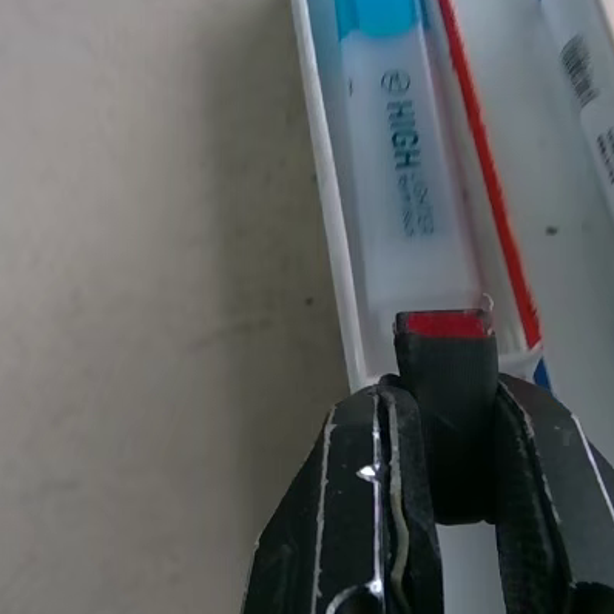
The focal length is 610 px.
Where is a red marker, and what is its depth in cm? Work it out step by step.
Location: (445, 369)
Opposite edges: (441, 311), (464, 521)
Size in the image = √((464 - 441)² + (521 - 311)²) = 211 px
Actual size ≈ 3.1 cm
Depth = focal length · actual size / size in the image = 610 · 3.1 / 211 = 9.0 cm
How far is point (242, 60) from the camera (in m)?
0.16
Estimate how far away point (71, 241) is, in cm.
14.9
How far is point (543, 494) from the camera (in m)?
0.07
